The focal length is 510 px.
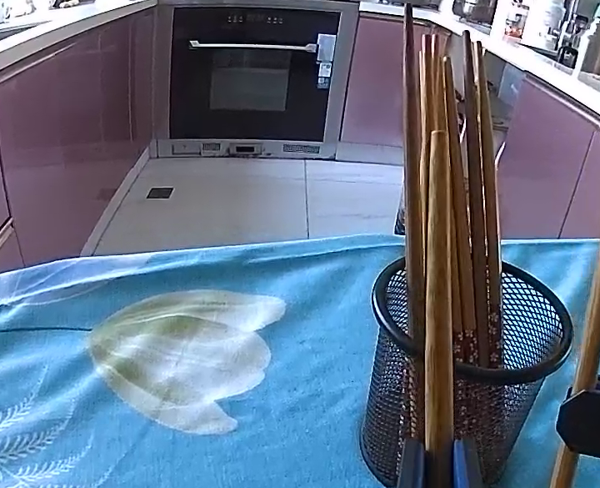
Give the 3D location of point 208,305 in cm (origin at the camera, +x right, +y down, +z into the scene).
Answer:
(-6.4, 4.1, 35.4)

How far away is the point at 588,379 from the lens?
0.124 meters

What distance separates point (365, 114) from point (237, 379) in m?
2.263

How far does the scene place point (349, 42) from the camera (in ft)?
7.303

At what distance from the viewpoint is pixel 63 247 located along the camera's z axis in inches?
56.85

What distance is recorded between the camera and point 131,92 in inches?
81.07

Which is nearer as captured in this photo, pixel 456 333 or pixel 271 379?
pixel 456 333

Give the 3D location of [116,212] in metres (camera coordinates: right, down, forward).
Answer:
(-0.755, -0.146, 2.003)

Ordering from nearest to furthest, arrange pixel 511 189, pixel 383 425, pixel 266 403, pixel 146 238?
1. pixel 383 425
2. pixel 266 403
3. pixel 511 189
4. pixel 146 238

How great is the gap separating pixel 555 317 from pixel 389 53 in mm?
2261

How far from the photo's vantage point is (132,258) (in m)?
0.385

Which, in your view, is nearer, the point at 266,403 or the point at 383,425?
the point at 383,425

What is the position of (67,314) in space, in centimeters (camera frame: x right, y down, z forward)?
(-16.7, 4.2, 33.6)

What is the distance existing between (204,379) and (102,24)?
1630 mm

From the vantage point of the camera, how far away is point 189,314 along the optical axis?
346mm

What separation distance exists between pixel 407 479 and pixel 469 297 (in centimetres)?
15.3

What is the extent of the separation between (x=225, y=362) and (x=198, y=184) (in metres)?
2.005

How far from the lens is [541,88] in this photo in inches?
45.34

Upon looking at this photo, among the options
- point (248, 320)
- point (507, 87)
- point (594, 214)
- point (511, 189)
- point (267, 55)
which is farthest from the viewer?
point (267, 55)

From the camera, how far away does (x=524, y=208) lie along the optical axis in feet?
4.067

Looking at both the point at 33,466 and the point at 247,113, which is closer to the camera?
the point at 33,466

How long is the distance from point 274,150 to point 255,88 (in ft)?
1.081

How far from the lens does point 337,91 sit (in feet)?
7.729
